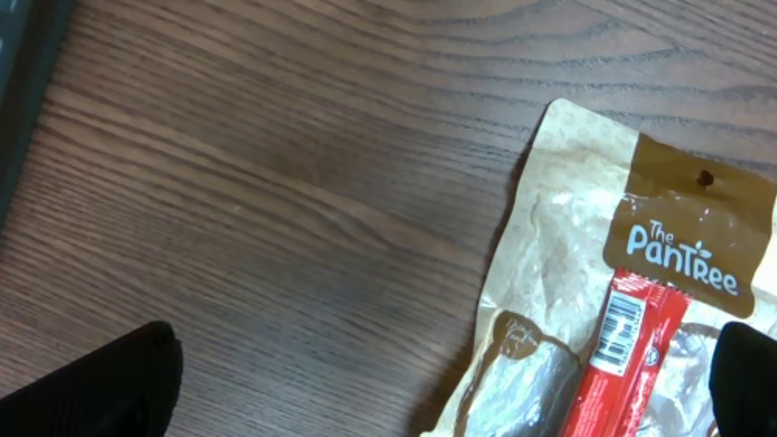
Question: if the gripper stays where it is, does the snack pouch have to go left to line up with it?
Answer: Yes

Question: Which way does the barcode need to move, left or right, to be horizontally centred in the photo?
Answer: Left

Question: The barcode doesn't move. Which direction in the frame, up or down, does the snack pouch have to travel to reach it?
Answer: Down

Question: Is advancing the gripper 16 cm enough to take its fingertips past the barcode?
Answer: Yes

